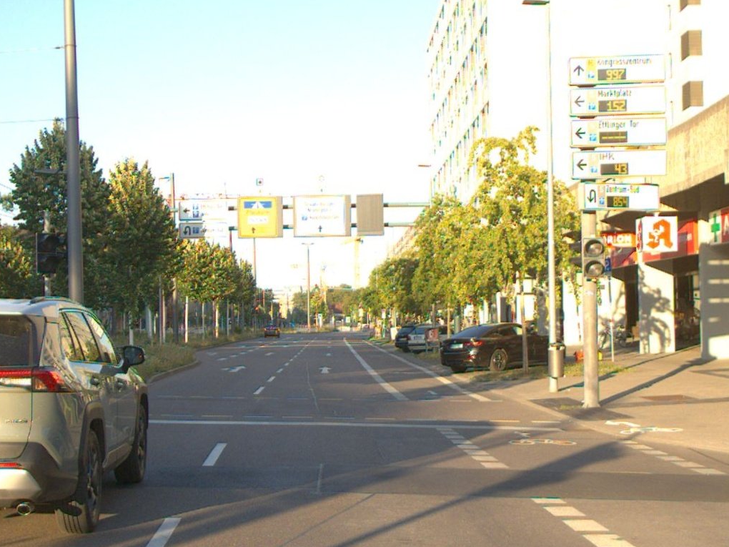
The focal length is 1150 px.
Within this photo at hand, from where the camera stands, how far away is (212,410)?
20.6m

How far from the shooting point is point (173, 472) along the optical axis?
11.7 meters

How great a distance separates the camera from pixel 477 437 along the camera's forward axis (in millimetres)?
16114

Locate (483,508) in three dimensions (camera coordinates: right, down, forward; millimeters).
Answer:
(973, 1840, 9517)

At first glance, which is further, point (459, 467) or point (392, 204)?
point (392, 204)

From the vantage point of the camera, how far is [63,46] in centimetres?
2521

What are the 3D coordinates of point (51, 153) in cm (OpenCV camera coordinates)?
(-881, -323, 3217)

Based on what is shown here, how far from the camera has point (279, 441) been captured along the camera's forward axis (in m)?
15.1

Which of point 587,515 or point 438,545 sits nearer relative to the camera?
point 438,545

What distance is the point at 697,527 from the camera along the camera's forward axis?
859 cm

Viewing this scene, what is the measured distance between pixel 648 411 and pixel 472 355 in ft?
50.2

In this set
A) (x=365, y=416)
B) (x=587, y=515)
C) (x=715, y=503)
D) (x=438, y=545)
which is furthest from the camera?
(x=365, y=416)

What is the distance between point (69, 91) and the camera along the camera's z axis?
25.4 metres

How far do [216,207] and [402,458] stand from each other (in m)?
43.6

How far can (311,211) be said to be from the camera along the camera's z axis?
55903mm

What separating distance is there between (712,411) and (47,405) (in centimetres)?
1499

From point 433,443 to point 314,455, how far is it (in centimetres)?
220

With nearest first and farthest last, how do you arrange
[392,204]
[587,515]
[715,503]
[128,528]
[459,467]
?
[128,528], [587,515], [715,503], [459,467], [392,204]

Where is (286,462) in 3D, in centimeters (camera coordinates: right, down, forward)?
(-85, 197, 1259)

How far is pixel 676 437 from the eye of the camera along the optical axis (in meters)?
16.2

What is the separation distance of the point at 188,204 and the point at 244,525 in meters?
48.0

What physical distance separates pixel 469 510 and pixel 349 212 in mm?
46863

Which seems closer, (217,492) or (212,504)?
(212,504)
